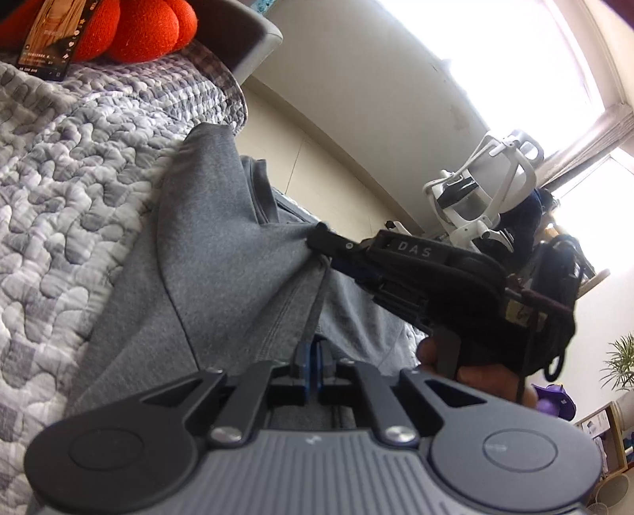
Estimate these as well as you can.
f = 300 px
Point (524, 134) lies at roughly 1096 mm from the camera.
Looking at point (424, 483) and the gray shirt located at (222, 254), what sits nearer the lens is point (424, 483).
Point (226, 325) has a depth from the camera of 162 mm.
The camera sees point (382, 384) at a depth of 85 mm.
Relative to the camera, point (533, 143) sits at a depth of 1070 mm.
